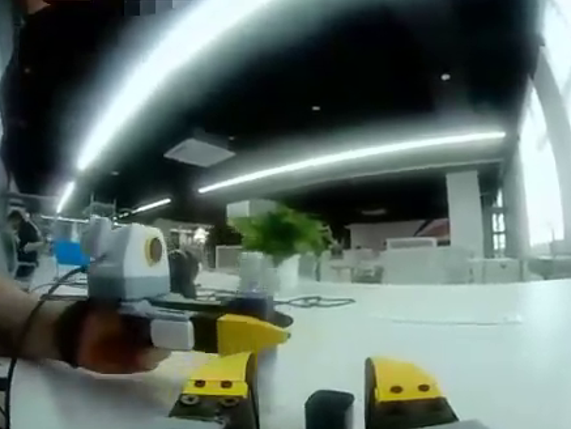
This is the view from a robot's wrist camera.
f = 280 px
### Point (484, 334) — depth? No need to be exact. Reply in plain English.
From the viewpoint of this photo, point (484, 334) is 0.3 meters away.

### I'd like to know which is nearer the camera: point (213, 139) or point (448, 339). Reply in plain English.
The nearer to the camera, of point (213, 139) and point (448, 339), is point (448, 339).

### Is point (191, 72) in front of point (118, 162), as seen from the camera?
Yes

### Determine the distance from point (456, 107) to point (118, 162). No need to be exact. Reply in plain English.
The segment joining point (456, 107) and point (118, 162) has a length of 5.5 meters.

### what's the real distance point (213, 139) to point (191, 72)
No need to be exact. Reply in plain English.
The distance from point (213, 139) to point (191, 72) is 1.4 meters.

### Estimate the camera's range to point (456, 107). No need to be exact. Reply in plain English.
Along the camera's viewing axis, point (456, 107) is 2.8 meters out.

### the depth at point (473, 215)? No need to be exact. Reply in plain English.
The picture puts point (473, 215) at a depth of 4.2 meters.

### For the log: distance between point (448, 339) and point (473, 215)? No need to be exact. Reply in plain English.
distance from point (448, 339) to point (473, 215) is roughly 4.9 meters

